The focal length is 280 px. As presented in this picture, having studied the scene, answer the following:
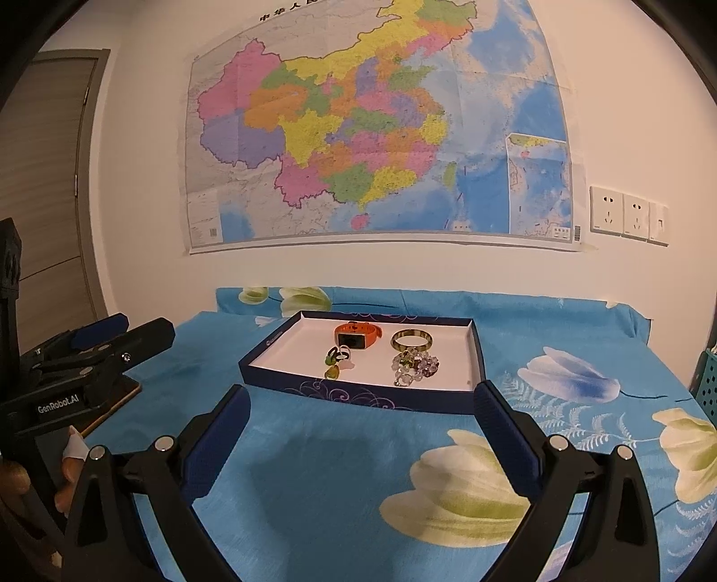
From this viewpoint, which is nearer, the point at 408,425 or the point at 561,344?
the point at 408,425

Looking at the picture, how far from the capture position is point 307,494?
184mm

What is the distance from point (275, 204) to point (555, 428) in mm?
609

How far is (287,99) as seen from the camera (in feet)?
1.44

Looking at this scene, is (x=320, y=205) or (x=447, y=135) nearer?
(x=447, y=135)

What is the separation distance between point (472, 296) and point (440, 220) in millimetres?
150

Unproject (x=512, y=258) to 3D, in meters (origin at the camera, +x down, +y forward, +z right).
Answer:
(-0.093, 0.440, 0.277)

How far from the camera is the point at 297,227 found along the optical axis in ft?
1.77

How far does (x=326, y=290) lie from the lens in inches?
21.78

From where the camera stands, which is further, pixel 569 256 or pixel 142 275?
pixel 142 275

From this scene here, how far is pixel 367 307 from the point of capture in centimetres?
52.5

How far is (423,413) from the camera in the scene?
0.27 m

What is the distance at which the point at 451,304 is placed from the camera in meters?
0.48

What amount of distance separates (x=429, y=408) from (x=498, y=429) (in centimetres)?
19.6

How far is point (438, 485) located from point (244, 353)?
13.37 inches

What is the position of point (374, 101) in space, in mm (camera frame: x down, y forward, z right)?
(-385, 401, 27)

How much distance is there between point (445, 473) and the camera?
194mm

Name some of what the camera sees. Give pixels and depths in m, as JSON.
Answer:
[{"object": "tray", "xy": [358, 394], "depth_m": 0.283}]
